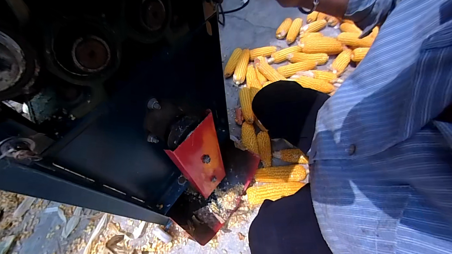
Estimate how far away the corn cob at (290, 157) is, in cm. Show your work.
Opposite edges: (272, 154), (306, 157)
True span ≈ 12.8 cm
Apparent span = sqrt((306 - 272)^2 + (157 - 154)^2) = 34 px
Focal length ≈ 190 px
Distance from the camera = focal length * true span / apparent span = 190 * 12.8 / 34 = 71.5 cm
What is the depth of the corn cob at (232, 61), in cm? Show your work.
Opposite edges: (238, 47), (226, 78)
True span ≈ 16.8 cm
Apparent span = sqrt((238 - 226)^2 + (78 - 47)^2) = 33 px
Distance from the camera = focal length * true span / apparent span = 190 * 16.8 / 33 = 96.7 cm
